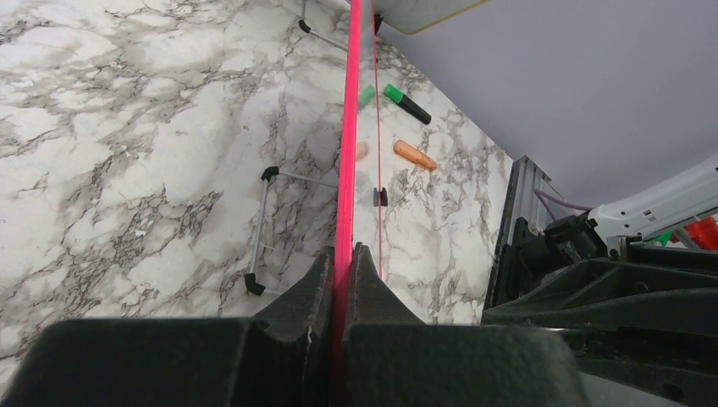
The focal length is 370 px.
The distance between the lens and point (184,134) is 41 cm.
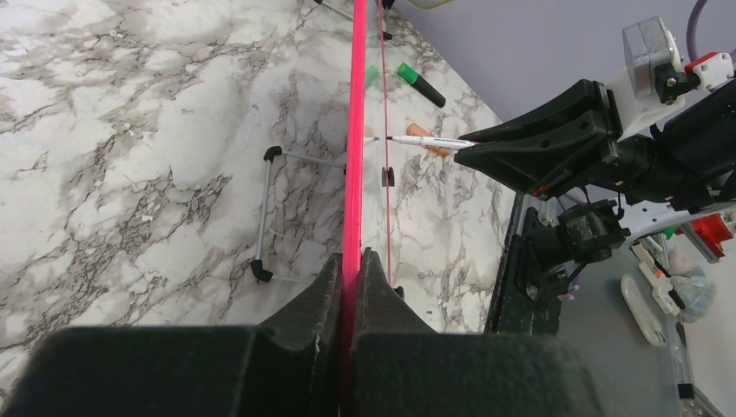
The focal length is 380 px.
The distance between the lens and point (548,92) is 76 cm.
